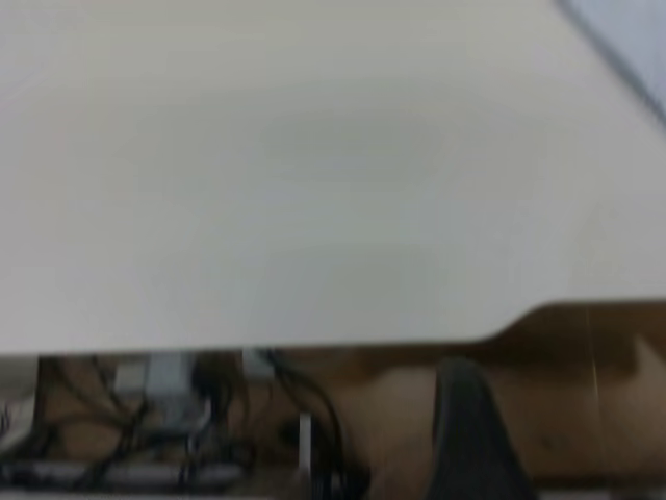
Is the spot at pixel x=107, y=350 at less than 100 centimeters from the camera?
Yes.
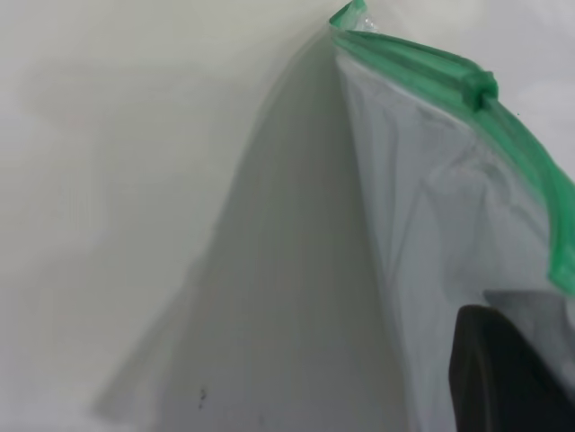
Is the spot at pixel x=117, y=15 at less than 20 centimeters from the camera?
No.
